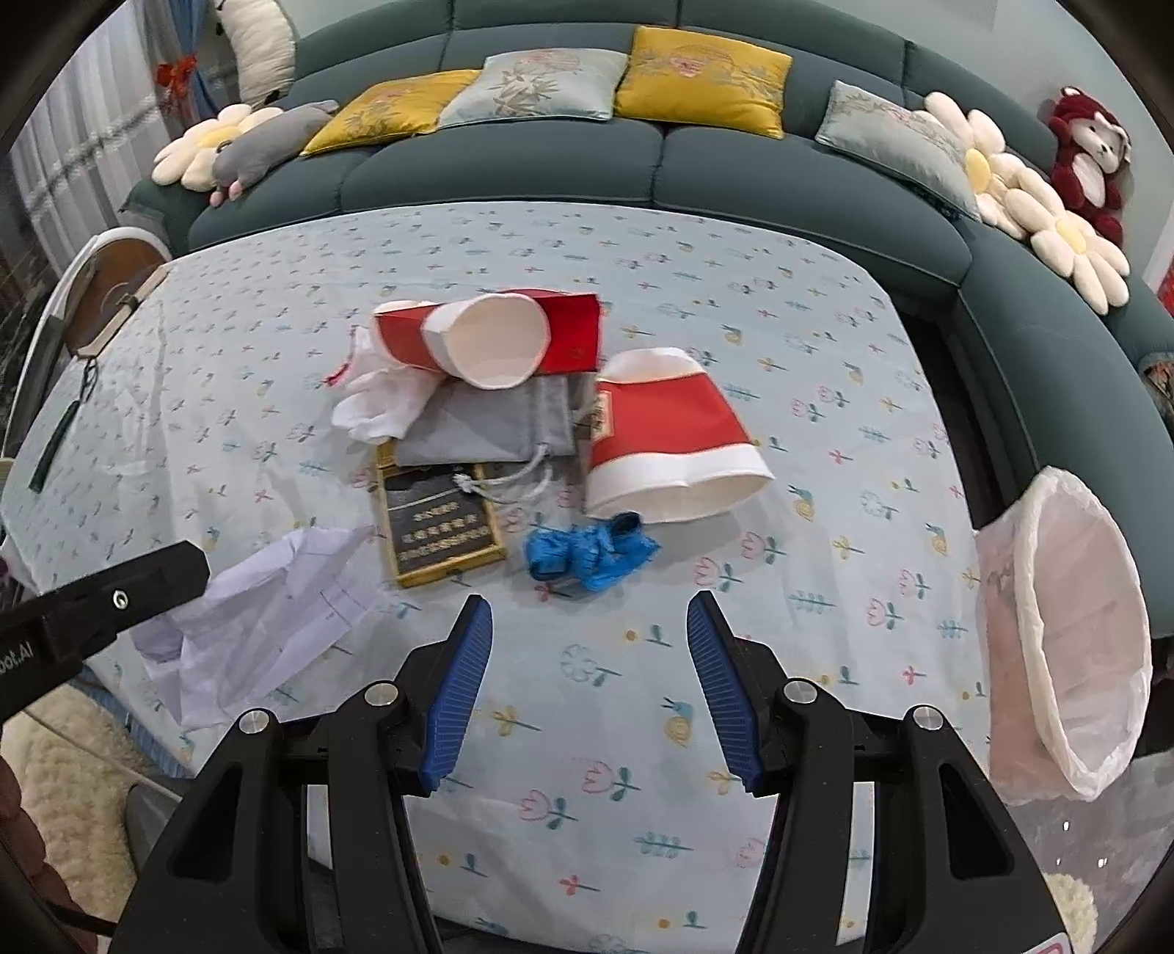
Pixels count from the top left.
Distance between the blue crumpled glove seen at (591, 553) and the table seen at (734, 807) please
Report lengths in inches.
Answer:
5.2 in
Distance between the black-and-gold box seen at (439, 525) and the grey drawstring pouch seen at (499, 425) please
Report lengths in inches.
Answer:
2.4 in
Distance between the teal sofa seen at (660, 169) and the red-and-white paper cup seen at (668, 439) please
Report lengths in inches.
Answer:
29.8 in
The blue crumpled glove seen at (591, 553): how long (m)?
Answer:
0.060 m
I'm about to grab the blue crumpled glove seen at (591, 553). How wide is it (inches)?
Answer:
1.2 in
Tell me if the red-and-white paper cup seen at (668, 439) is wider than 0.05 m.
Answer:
yep
